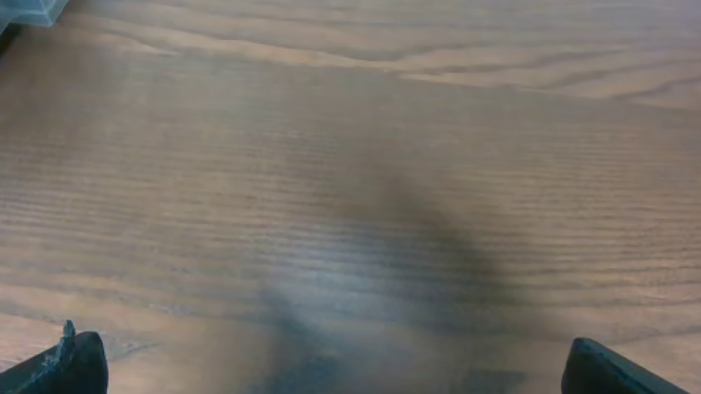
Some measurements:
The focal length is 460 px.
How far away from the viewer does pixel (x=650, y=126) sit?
30.2 cm
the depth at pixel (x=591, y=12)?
37.1 cm
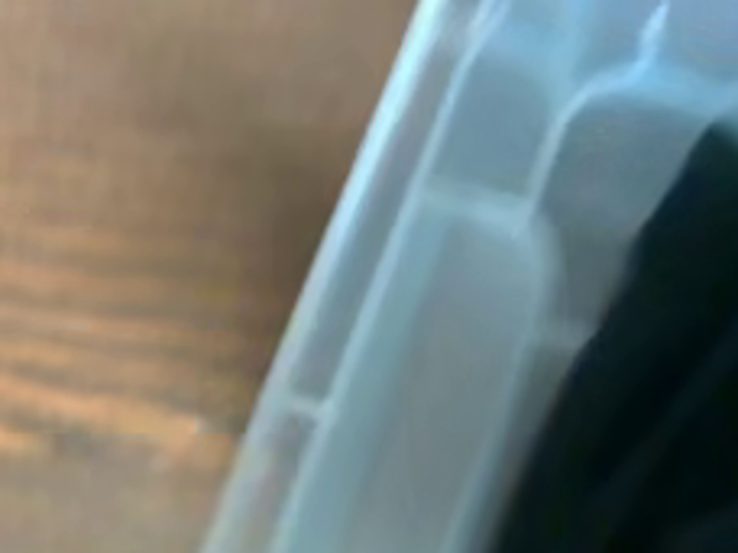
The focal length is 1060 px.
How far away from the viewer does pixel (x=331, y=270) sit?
27.0 cm
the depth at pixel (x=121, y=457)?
25.7 cm
